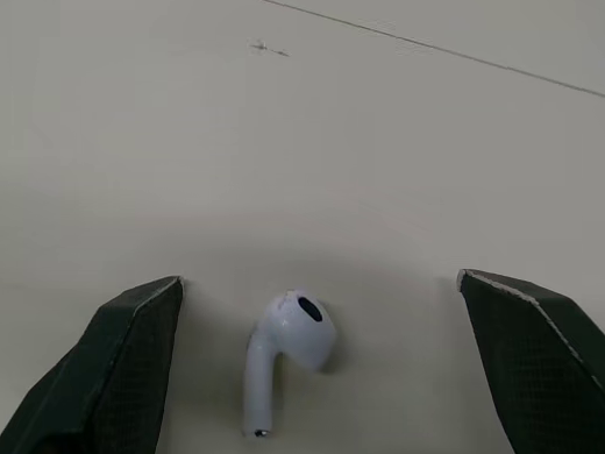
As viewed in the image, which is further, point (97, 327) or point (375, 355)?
point (375, 355)

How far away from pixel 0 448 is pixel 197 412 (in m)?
0.039

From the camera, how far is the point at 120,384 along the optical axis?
0.064 meters

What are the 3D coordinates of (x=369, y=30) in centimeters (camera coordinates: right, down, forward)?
(2.1, -6.2, 14.9)

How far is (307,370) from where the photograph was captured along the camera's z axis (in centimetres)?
9.6

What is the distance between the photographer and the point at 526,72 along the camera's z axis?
15.5 cm

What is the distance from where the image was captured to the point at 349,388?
9.6 cm

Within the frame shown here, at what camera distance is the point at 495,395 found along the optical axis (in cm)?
8.7

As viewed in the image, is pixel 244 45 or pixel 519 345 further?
pixel 244 45

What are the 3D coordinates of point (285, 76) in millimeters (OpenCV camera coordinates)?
(-5, -43, 135)

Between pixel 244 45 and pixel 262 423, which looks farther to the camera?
pixel 244 45

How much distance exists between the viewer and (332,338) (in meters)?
0.095

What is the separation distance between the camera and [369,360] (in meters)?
0.099

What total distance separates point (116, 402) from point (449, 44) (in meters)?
0.144

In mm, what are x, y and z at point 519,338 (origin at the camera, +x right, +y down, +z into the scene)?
(36, 19, 79)

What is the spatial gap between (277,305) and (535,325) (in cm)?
4.8

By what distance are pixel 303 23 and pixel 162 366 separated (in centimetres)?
11.2

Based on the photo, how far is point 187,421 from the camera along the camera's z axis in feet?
0.289

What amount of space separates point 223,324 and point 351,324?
0.092 ft

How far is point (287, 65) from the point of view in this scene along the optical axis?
0.137 metres

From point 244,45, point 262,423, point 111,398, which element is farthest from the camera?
point 244,45

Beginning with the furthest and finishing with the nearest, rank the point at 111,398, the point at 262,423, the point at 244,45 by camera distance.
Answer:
the point at 244,45
the point at 262,423
the point at 111,398
